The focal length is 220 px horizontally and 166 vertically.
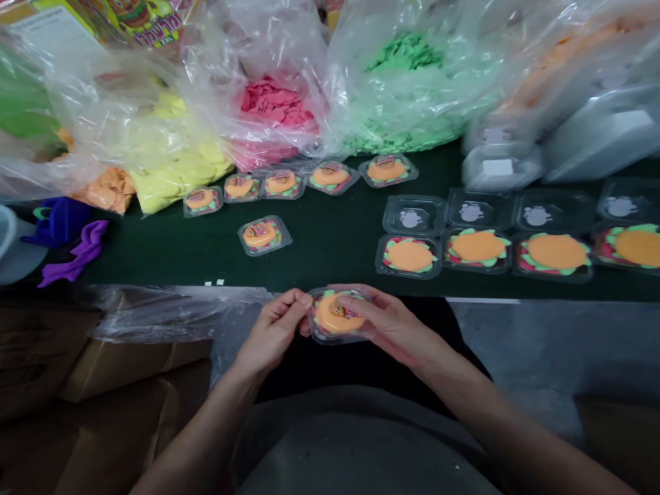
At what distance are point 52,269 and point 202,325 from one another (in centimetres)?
41.7

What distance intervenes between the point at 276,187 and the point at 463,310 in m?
1.051

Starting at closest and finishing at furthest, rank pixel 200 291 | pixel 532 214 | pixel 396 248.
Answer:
pixel 396 248
pixel 532 214
pixel 200 291

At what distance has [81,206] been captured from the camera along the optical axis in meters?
0.444

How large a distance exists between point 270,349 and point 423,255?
26.5 centimetres

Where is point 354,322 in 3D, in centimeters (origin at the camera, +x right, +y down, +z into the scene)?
(2.6, 11.6, 26.9)

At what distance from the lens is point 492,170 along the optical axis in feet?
1.278

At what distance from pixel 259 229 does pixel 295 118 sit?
0.319 metres

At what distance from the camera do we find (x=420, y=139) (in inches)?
17.17

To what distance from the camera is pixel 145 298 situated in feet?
2.043

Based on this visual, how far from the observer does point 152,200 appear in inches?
16.92

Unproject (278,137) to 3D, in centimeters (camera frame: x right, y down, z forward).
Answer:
(-8.8, -24.5, 36.4)

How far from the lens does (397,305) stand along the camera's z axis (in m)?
0.288

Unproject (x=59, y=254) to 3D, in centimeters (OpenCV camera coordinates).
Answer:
(-59.3, 2.0, 40.6)

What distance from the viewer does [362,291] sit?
30.8cm

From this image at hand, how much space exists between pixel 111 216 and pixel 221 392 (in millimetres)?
560

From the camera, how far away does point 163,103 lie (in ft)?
1.618

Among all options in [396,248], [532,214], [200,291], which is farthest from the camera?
[200,291]

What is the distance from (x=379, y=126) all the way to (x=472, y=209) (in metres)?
0.255

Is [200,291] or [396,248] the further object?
[200,291]

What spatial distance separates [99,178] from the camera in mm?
437
